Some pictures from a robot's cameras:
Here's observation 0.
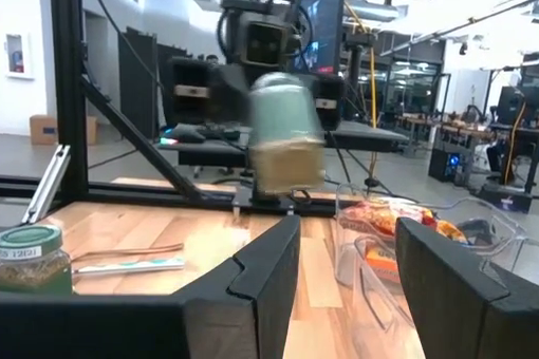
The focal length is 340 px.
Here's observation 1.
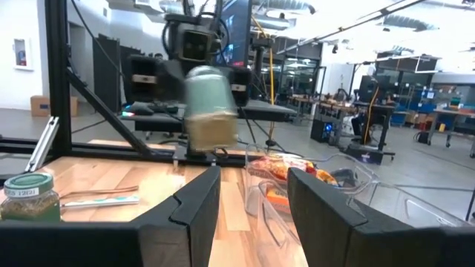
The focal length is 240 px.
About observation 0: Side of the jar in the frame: left.
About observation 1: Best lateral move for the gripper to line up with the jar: left.
